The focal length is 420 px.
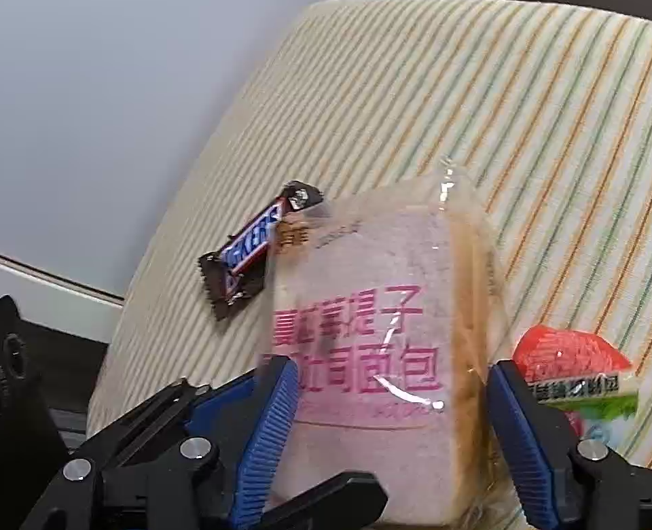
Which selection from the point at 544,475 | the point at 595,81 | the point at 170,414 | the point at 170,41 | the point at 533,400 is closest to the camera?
the point at 544,475

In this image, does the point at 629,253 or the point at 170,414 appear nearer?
the point at 629,253

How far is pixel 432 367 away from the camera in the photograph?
0.349ft

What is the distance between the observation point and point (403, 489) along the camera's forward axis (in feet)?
0.335

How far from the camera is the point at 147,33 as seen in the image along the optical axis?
0.261 meters

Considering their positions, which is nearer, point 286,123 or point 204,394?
point 204,394

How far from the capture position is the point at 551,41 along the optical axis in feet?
0.473

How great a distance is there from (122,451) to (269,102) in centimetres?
22.5

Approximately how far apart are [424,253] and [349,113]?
12.1 centimetres

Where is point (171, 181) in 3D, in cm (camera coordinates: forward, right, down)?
(33.0, -13.1, -6.8)

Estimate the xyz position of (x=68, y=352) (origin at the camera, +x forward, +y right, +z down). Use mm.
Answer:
(326, -238, 78)

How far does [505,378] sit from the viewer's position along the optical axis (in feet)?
0.321

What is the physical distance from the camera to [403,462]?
0.104m

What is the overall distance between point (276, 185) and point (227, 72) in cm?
15.3

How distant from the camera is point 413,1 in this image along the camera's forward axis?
0.689 ft

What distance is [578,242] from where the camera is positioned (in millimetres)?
118

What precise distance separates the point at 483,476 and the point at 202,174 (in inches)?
10.43

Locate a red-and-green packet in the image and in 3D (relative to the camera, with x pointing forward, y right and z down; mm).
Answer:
(575, 369), at (96, 66, 29)
